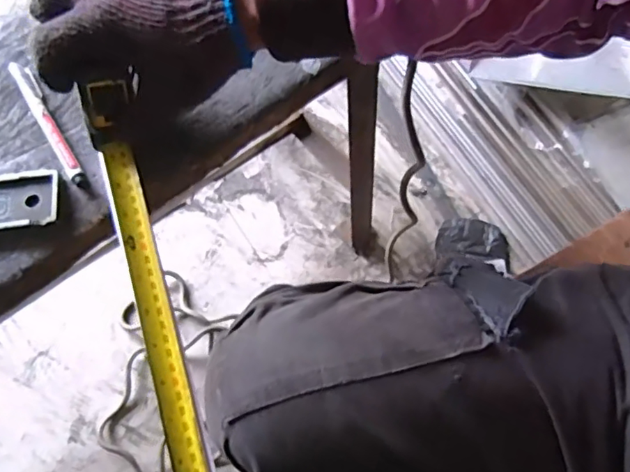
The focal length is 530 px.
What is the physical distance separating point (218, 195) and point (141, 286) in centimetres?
49.5

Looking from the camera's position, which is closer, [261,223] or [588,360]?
[588,360]

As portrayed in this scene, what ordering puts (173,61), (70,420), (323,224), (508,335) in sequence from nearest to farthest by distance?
(508,335) → (173,61) → (70,420) → (323,224)

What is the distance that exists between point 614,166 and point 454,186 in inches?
9.88

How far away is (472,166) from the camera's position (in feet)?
2.887

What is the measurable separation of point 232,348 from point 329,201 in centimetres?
55.7

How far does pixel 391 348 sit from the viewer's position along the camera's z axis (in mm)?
306

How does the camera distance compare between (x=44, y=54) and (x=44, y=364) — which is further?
(x=44, y=364)

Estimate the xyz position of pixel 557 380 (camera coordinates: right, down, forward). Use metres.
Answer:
(0.150, 0.089, 0.331)

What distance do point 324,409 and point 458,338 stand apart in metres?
0.093

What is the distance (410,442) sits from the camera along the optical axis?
296mm

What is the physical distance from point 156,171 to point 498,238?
572 mm

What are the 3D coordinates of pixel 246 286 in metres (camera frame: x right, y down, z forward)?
(-0.104, 0.076, 0.798)

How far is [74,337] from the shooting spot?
75.5cm

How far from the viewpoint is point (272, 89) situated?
45.7cm

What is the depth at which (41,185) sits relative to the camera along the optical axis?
40.4 centimetres

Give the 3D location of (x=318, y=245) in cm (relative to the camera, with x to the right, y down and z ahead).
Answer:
(0.6, 1.5, 82.8)

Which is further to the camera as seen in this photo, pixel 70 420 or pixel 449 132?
pixel 449 132

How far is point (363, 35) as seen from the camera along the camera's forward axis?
0.335 meters

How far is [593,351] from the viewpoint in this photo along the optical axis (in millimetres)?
345

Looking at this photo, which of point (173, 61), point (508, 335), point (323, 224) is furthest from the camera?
point (323, 224)

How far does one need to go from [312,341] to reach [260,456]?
69 millimetres

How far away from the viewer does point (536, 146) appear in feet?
2.890
